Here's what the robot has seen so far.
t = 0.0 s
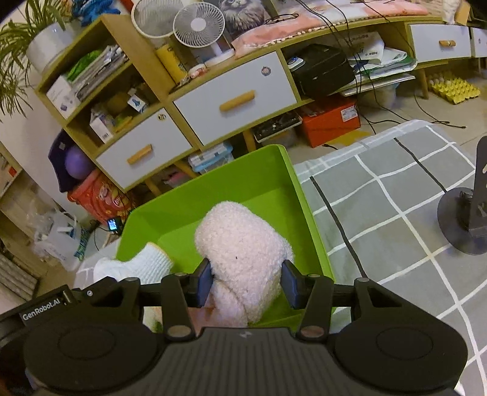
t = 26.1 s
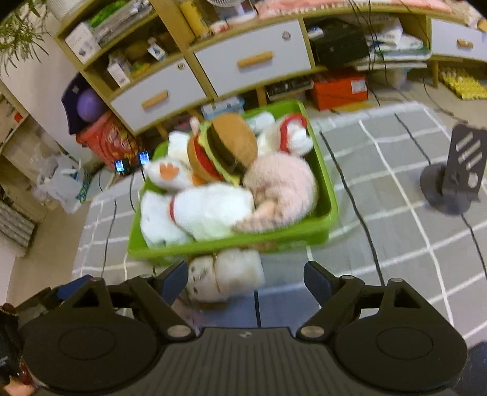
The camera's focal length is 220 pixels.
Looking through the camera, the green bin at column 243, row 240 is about 8 inches away.
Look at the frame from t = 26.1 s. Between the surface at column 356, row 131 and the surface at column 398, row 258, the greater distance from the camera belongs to the surface at column 356, row 131.
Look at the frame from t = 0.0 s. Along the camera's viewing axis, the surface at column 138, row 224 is 13 inches out.
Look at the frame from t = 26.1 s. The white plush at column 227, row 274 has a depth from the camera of 8 inches.
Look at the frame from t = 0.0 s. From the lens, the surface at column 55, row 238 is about 39 inches away.
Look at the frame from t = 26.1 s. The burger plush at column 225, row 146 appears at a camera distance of 9 inches.
